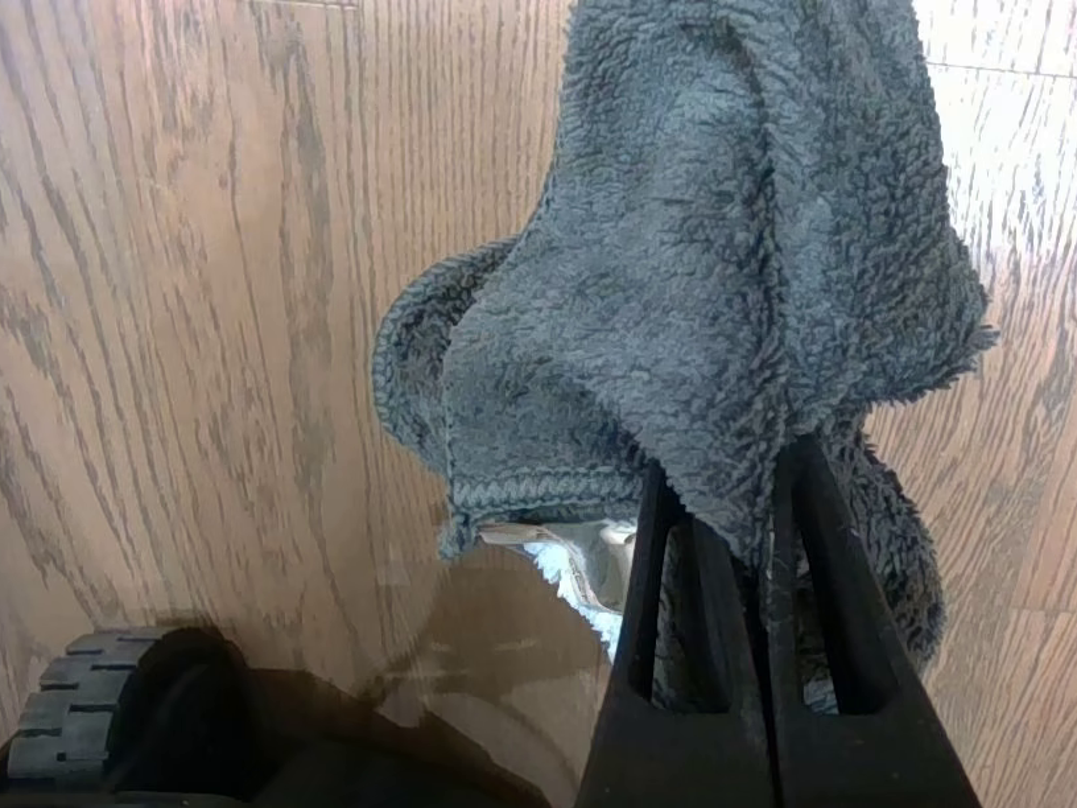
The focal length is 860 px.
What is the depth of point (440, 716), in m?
0.570
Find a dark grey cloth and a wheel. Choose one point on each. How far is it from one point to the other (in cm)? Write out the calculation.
Dark grey cloth: pixel (731, 292), depth ≈ 10.3 cm
Wheel: pixel (91, 714), depth ≈ 44.5 cm
Difference across the image ≈ 33.9 cm
Depth difference = 44.5 - 10.3 = 34.2 cm
Distance = √(difference across the image² + depth difference²) = √(33.9² + 34.2²) = 48.2 cm
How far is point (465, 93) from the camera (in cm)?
41.2
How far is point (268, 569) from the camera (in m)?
0.529
